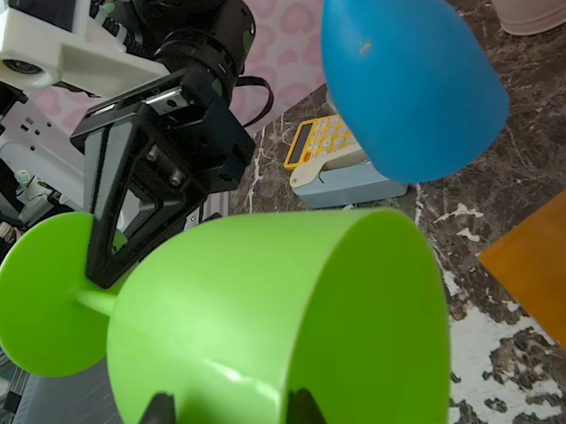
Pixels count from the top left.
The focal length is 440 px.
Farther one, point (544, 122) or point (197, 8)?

point (544, 122)

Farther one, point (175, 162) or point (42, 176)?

point (42, 176)

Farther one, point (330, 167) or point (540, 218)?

point (330, 167)

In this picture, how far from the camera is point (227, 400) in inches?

3.6 inches

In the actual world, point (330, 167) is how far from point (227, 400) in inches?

19.2 inches

